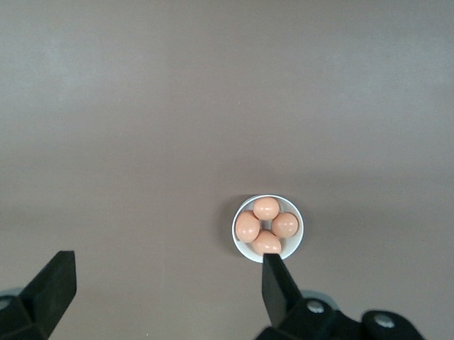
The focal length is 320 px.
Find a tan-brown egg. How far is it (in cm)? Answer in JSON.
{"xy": [266, 243], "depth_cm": 52.5}
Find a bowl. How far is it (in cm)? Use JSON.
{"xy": [290, 245], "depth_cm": 53.9}
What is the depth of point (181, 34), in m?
0.538
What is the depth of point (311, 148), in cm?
55.7
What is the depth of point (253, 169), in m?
0.563
